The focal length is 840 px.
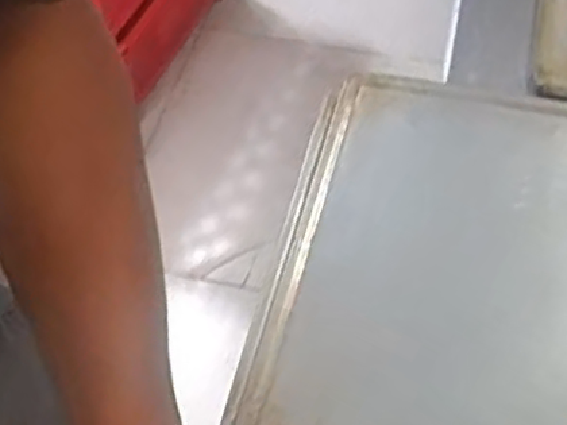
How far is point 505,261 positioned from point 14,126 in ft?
1.17

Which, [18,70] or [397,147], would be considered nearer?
[18,70]

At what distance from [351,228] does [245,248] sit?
0.87m

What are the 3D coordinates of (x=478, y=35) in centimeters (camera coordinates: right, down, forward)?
(19.8, -17.9, 84.7)

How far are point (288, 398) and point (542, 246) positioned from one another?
202mm

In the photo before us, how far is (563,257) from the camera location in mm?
555

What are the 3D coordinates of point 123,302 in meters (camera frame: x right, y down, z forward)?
(-0.063, 0.036, 0.333)

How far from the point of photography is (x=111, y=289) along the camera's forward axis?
33.2 cm

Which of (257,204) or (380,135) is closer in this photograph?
(380,135)

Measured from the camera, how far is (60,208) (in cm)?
32.7

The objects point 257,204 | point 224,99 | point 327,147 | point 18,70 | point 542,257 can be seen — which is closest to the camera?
point 18,70

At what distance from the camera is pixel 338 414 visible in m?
0.52

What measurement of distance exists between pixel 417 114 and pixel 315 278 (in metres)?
0.16

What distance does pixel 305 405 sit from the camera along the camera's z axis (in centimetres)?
52.1

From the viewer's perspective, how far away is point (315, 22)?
1.83 m

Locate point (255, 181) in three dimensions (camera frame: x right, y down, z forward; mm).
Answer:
(-50, -56, 1528)

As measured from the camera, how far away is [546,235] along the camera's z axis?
1.860ft

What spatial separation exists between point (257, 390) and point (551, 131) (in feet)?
0.96

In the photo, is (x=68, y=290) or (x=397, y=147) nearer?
(x=68, y=290)

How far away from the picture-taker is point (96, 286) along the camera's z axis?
1.083 feet

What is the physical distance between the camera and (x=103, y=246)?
331mm

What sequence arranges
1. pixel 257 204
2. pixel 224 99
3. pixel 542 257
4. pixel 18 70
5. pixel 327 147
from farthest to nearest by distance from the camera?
pixel 224 99 > pixel 257 204 > pixel 327 147 > pixel 542 257 > pixel 18 70

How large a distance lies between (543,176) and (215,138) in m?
1.09
